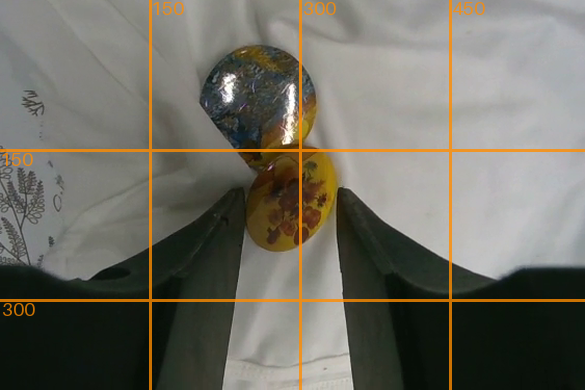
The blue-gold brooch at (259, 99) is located 4 centimetres from the end effector's fingertips.
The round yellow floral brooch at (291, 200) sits 15 centimetres from the camera.
